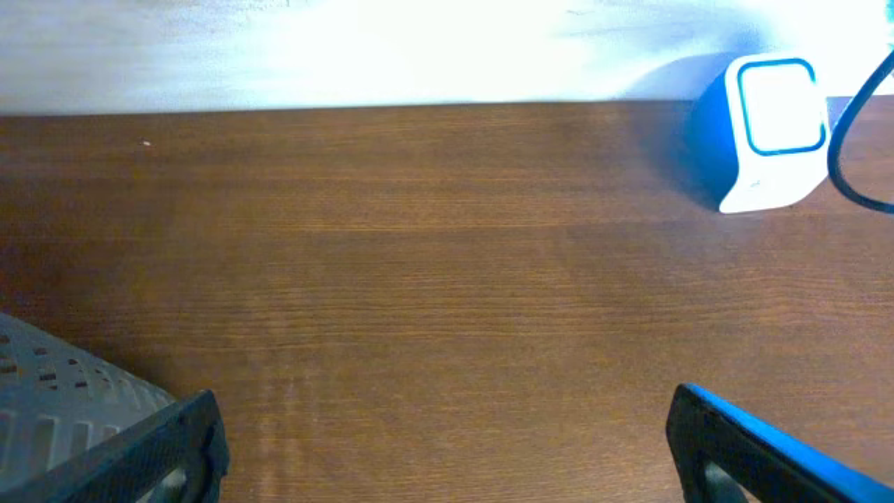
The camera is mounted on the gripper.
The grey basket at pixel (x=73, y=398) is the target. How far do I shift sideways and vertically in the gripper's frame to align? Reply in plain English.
To center the grey basket at pixel (x=73, y=398) on the tool axis, the gripper moves 0.182 m to the left and 0.087 m down.
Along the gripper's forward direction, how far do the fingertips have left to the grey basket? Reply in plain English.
Along the tool axis, the grey basket sits beyond the tool tip by 0.093 m.
